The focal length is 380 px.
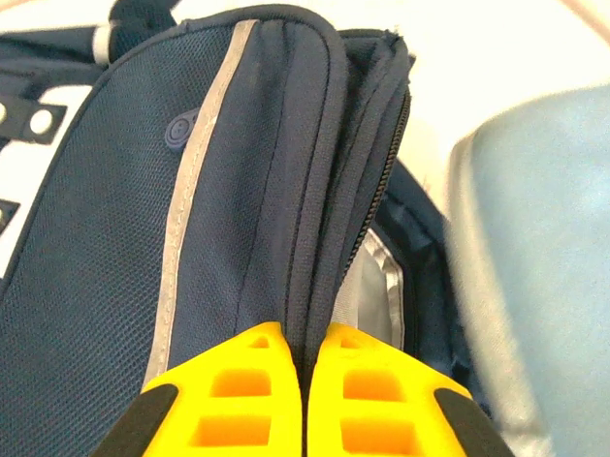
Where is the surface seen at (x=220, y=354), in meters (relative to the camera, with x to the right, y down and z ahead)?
(-0.017, 0.025, 0.074)

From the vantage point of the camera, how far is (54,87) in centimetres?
24.1

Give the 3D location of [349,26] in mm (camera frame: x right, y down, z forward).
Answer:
(45, -203, 379)

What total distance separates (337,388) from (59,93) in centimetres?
26.2

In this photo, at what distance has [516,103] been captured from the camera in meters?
0.369

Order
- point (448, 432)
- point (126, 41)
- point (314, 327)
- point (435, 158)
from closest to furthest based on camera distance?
point (448, 432) → point (314, 327) → point (126, 41) → point (435, 158)

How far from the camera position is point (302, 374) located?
2.98 inches

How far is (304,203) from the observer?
90 mm

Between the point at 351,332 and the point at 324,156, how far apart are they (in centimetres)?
4.2

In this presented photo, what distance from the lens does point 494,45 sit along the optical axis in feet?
1.283

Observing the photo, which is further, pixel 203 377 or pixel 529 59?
pixel 529 59

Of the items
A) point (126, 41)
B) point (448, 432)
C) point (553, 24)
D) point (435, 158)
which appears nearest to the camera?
point (448, 432)

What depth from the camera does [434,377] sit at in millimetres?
67

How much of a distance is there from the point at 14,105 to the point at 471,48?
39.9 centimetres

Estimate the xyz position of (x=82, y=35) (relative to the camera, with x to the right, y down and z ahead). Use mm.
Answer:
(-154, -134, 259)

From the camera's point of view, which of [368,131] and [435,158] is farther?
[435,158]

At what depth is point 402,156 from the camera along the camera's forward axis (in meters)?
0.336

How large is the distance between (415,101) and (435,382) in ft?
1.109

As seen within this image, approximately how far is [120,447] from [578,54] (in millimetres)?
516

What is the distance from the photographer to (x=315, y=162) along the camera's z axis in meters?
0.092

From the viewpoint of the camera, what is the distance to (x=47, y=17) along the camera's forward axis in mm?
346

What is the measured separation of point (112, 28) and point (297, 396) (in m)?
0.290
